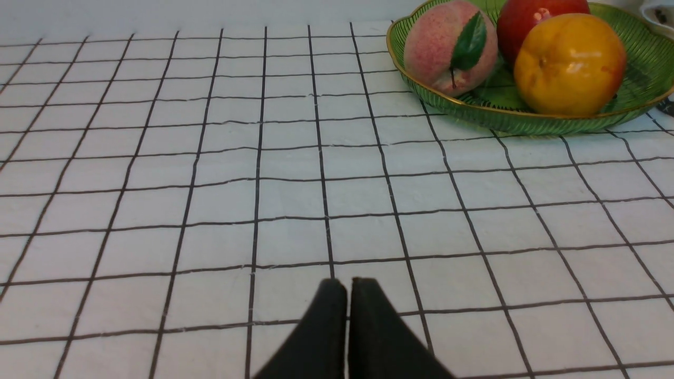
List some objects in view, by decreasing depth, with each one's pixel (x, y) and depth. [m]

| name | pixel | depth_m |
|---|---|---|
| green basket | [496, 105] | 0.411 |
| pink peach | [431, 41] | 0.375 |
| orange fruit | [573, 64] | 0.336 |

